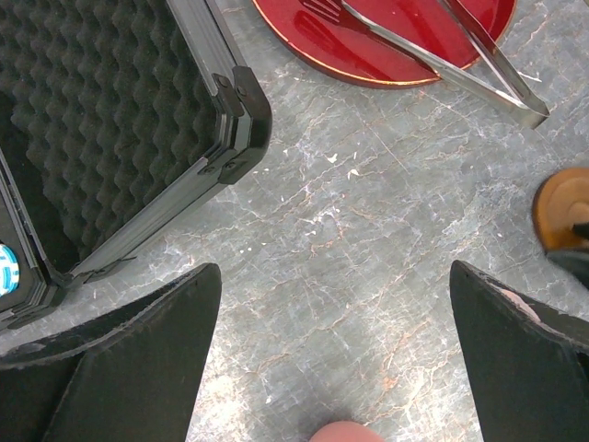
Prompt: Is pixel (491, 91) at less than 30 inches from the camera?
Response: Yep.

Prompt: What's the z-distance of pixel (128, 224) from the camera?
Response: Looks like 251 millimeters.

